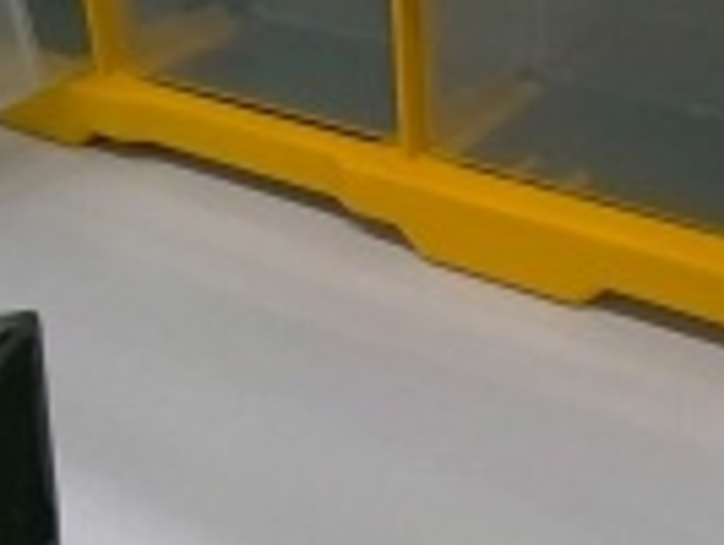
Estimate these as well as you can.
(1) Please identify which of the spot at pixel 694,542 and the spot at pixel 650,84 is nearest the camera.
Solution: The spot at pixel 694,542
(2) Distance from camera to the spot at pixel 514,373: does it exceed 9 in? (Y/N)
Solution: Y
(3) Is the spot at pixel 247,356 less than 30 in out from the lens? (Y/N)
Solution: Y
